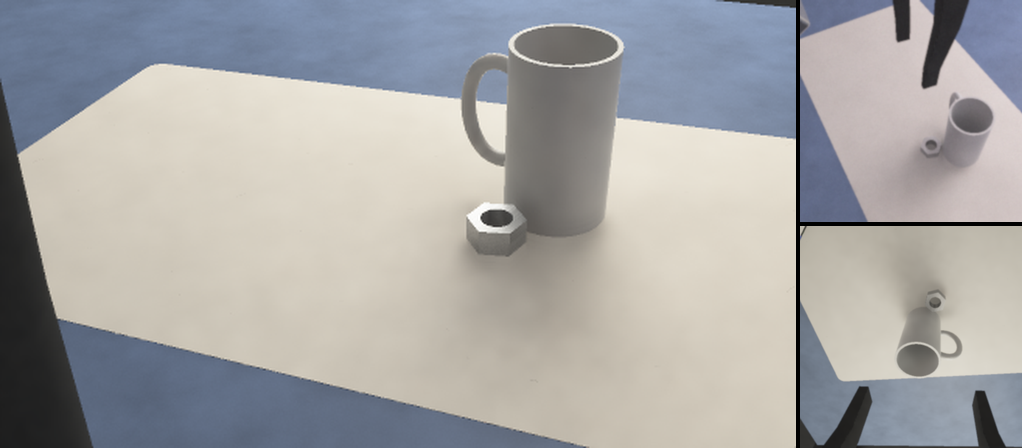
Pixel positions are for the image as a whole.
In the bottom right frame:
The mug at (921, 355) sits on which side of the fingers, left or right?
left

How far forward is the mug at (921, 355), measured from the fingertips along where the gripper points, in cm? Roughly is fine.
Around 18 centimeters forward.

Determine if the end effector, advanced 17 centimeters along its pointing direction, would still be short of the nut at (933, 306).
Yes.

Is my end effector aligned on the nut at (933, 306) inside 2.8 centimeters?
No.

